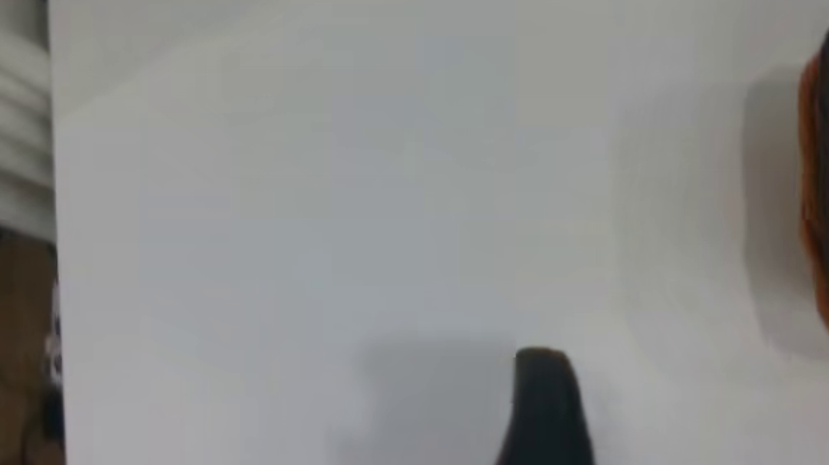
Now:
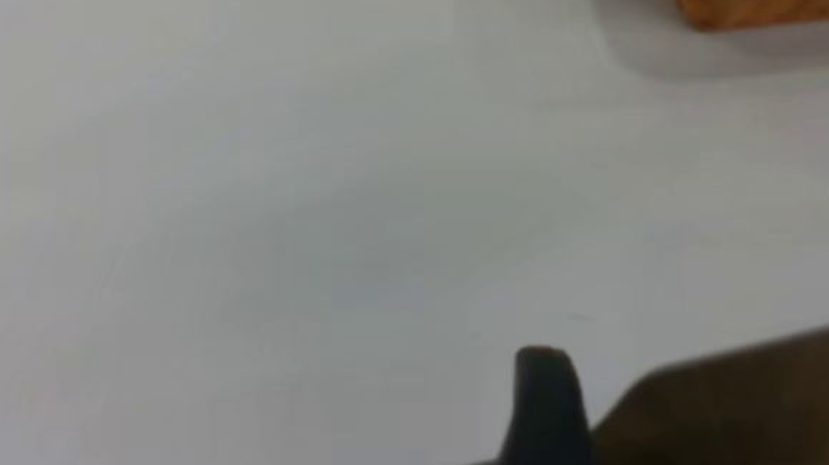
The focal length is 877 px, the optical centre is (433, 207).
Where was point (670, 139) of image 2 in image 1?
[796, 428]
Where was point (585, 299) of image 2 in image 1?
out of view
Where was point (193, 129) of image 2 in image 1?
[377, 371]
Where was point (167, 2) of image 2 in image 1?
[357, 241]
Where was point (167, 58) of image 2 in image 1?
[356, 298]
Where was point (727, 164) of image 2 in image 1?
out of view
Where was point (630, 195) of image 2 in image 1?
out of view
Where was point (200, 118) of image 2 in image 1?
[383, 361]
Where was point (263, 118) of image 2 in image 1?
[436, 366]
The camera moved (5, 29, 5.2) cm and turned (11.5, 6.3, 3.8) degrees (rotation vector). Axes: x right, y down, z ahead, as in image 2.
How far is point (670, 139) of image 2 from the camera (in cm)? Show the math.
Match in image 1: (796, 428)
Lens distortion: small
With the camera's turn undone = (796, 428) rotated by (-11.5, -6.3, -3.8) degrees = (728, 591)
Parallax in y = 591 - 139 = 452 px
Pixels from centre = 591 - 207 = 384 px
Depth = (focal length * move down - pixels from centre * move ahead) / parallax = (877 * 29 - 384 * 5.2) / 452 = (25433 - 1996.8) / 452 = 23436.2 / 452 = 51.9 cm
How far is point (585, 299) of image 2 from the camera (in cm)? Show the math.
Match in image 1: out of view, so can't triangulate
Depth ≈ 48.4 cm
